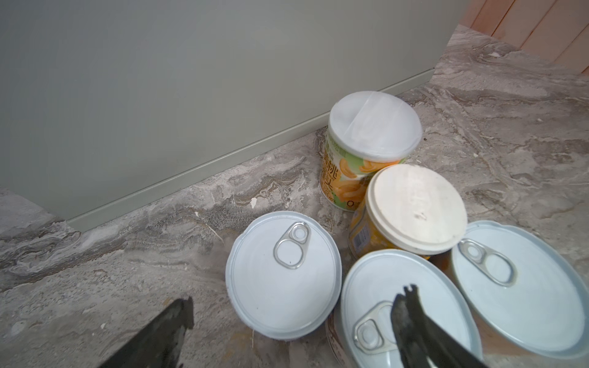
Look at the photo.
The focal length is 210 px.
The true width of the white-lidded can located at (283, 270) is seven centimetres.
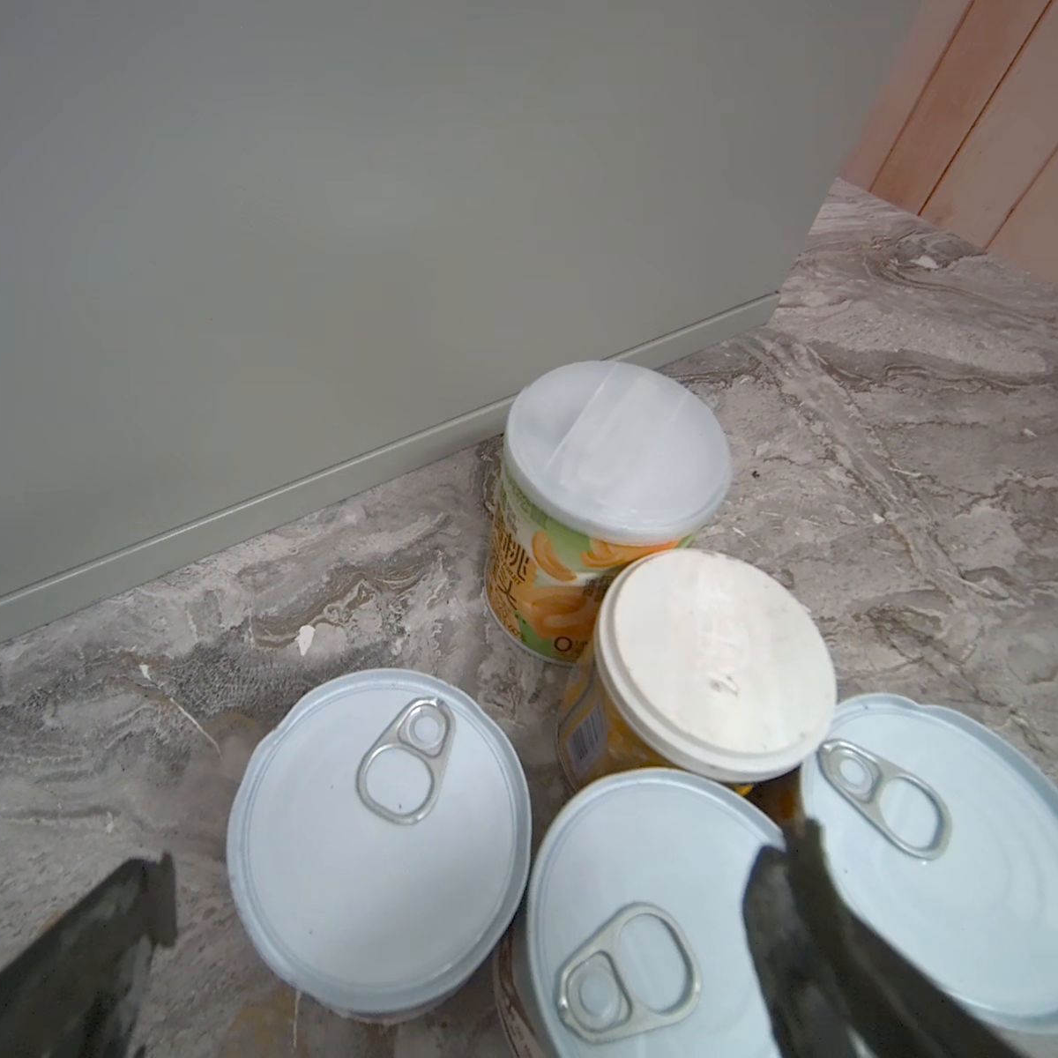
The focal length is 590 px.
The true width of the silver pull-tab lid located at (422, 729) is two centimetres.
